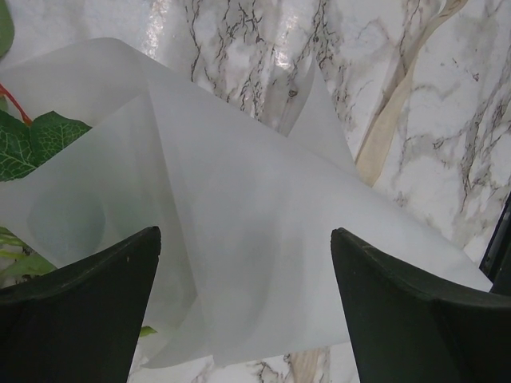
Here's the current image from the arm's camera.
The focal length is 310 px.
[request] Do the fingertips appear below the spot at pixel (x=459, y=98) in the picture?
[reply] yes
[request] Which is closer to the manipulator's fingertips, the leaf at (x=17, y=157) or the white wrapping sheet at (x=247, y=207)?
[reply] the white wrapping sheet
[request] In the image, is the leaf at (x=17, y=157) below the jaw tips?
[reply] no
